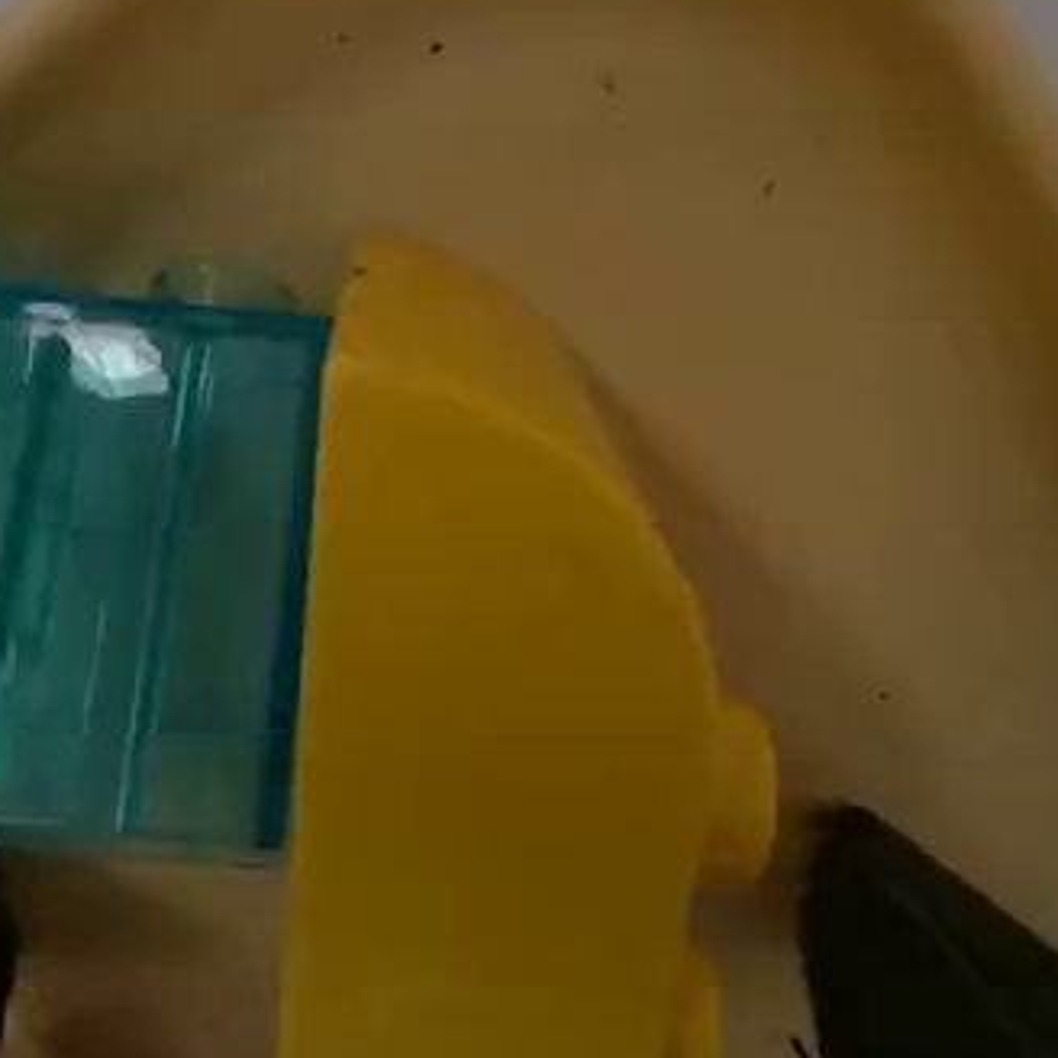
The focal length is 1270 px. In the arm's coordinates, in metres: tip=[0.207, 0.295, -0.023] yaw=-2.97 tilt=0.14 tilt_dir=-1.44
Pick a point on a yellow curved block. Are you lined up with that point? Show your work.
Yellow curved block: pixel (514, 740)
Going straight down, the gripper lands at: (401, 888)
Error right in the picture ≈ 0.006 m
Error up in the picture ≈ 0.027 m
Picture right, in the arm's axes = (cos(yaw), sin(yaw)) = (cos(-2.97), sin(-2.97)) = (-0.985, -0.171)
Picture up, in the arm's axes = (-sin(yaw), cos(yaw)) = (0.171, -0.985)
Move = error right * picture right + error up * picture up = 0.006 * (-0.985, -0.171) + 0.027 * (0.171, -0.985) = (-0.001, -0.028) m
New position = tip + move = (0.207, 0.295) + (-0.001, -0.028) = (0.206, 0.267) m
Length of the move = sqrt((-0.001)^2 + (-0.028)^2) = 0.028 m
Lined up (within 0.02 m)? 0.028 >= 0.02, so no
